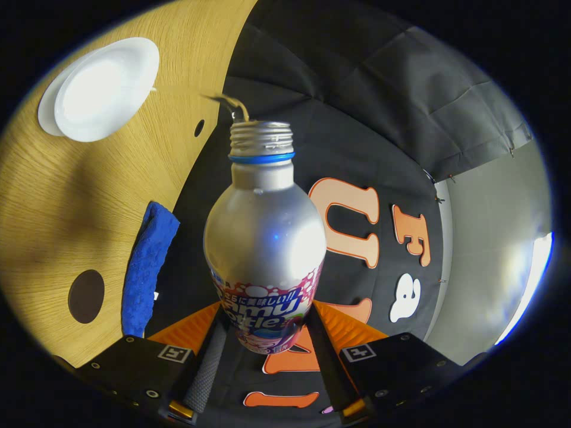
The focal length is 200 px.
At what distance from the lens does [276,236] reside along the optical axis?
76 millimetres

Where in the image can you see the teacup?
(103,89)

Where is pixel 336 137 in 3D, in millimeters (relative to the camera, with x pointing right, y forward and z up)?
(212, 694, 345)

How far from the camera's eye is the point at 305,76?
571mm

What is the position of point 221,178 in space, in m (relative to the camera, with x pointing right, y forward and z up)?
(-0.179, 0.513, 0.115)

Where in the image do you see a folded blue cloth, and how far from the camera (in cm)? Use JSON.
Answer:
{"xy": [144, 270], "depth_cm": 30.6}

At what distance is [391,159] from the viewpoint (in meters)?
0.795

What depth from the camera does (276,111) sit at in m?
0.660

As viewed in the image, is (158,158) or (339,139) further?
(339,139)

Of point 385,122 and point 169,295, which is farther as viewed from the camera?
point 385,122

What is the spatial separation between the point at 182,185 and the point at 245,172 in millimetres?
497

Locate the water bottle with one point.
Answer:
(264,238)

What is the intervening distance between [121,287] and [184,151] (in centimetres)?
41.3

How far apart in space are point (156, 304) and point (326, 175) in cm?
68.1

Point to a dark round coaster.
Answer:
(86, 296)

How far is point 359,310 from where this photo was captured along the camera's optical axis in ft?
1.635

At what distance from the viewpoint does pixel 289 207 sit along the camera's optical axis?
81 mm

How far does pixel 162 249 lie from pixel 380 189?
0.783 meters

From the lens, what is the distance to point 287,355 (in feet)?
1.268

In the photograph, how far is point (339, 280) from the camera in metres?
0.507

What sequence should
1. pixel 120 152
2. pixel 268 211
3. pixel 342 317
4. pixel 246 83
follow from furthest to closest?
pixel 246 83, pixel 120 152, pixel 342 317, pixel 268 211
